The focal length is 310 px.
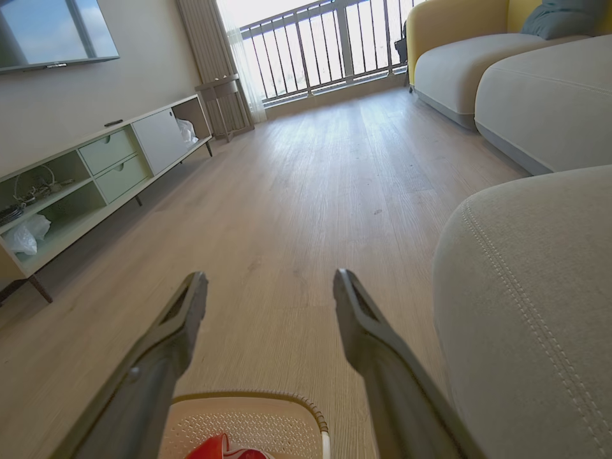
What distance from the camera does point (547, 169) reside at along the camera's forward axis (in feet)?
3.149

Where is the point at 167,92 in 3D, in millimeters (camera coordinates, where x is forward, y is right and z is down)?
(2496, -1147, -1144)

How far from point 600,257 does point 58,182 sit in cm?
171.8

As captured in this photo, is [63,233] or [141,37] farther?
[141,37]

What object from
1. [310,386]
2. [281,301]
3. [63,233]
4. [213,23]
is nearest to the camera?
[310,386]

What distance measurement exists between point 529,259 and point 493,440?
0.179m

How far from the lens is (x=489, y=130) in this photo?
130.4cm

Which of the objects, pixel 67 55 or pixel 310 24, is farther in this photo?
pixel 310 24

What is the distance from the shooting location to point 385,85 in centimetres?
310.2

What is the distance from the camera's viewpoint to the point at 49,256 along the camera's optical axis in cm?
110.1

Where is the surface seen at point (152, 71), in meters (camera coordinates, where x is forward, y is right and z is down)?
(2.322, -1.190, -1.241)

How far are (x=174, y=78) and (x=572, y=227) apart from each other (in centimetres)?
298.0

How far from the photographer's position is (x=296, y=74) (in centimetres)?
324.0

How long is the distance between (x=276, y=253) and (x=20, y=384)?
33.08 inches

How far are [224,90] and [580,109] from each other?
2.697 metres

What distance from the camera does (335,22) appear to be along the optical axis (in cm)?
299.4

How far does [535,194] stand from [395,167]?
109.4 centimetres

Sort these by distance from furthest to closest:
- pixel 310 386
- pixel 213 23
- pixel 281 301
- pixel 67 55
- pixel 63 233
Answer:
pixel 213 23 → pixel 67 55 → pixel 63 233 → pixel 281 301 → pixel 310 386

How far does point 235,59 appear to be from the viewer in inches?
116.41

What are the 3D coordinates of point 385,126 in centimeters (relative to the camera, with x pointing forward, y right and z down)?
(204.2, 49.1, -64.2)

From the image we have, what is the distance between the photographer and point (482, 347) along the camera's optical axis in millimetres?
349

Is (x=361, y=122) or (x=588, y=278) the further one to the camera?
(x=361, y=122)

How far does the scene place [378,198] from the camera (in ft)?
4.091
